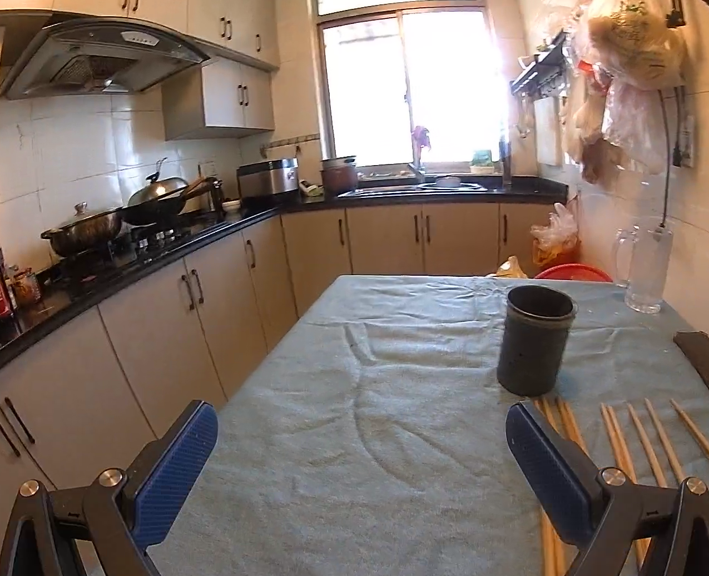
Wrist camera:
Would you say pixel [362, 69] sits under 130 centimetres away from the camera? no
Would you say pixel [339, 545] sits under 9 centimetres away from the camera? no
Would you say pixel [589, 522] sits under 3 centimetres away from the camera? no
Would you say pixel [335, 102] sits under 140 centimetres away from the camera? no
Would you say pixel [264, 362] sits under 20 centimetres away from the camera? no
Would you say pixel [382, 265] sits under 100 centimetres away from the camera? no
